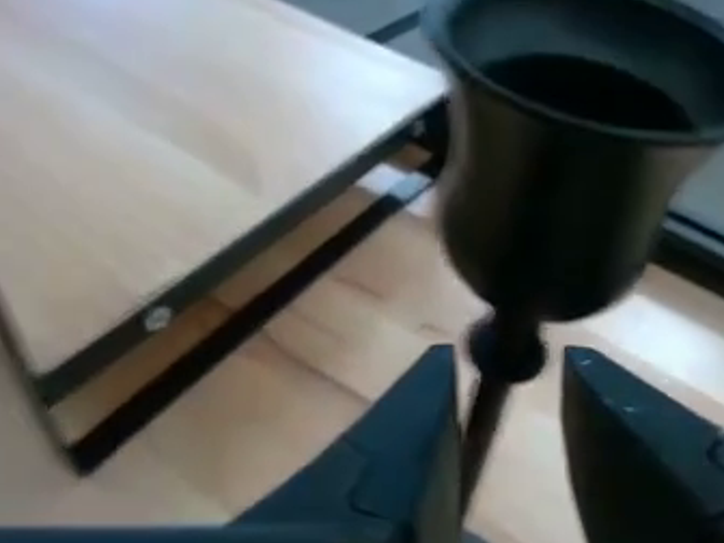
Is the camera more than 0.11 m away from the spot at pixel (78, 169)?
Yes.
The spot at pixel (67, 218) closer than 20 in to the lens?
Yes.
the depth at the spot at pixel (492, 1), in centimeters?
Estimated at 7.0 cm.
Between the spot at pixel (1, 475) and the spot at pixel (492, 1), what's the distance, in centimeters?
Around 20.1 cm.
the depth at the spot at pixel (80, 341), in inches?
Close to 7.5 in.
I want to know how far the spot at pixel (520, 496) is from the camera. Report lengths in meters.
That's 0.208 m.
